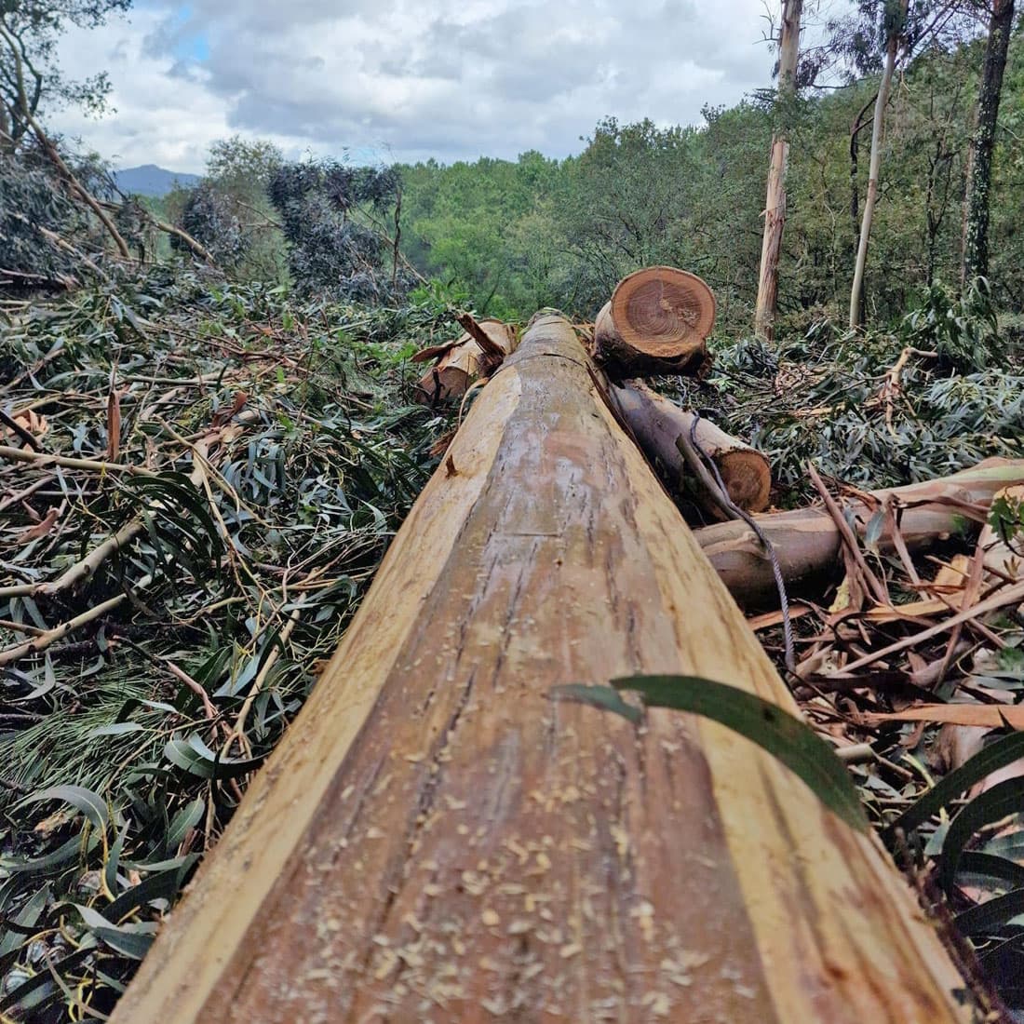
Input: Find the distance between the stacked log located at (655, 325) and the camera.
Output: 369 centimetres
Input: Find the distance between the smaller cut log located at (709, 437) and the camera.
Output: 343 centimetres
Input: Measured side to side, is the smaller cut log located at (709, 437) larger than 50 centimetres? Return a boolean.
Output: False
